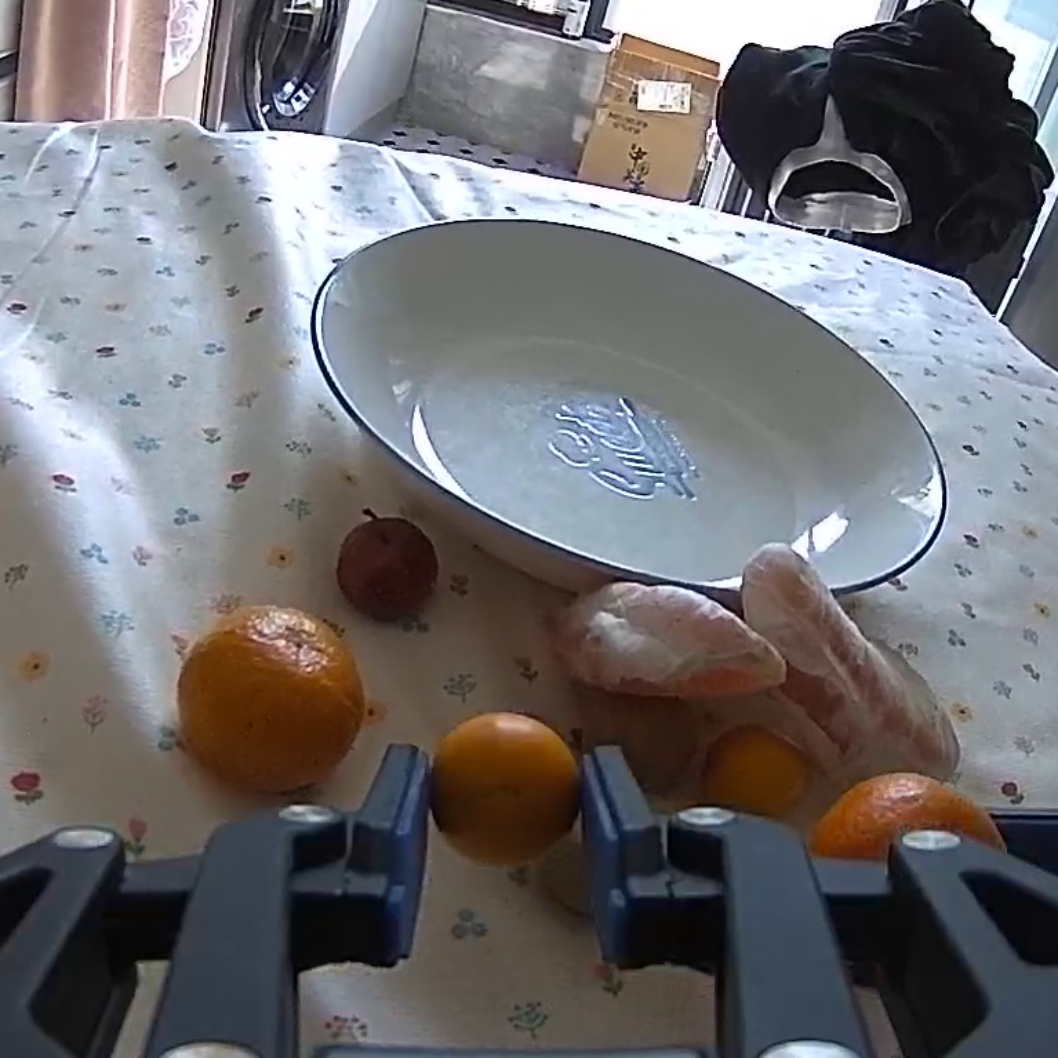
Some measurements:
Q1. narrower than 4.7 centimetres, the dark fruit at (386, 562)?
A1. Yes.

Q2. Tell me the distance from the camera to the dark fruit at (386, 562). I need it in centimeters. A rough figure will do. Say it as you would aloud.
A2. Twenty-five centimetres.

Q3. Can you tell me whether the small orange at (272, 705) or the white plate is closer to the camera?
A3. The small orange.

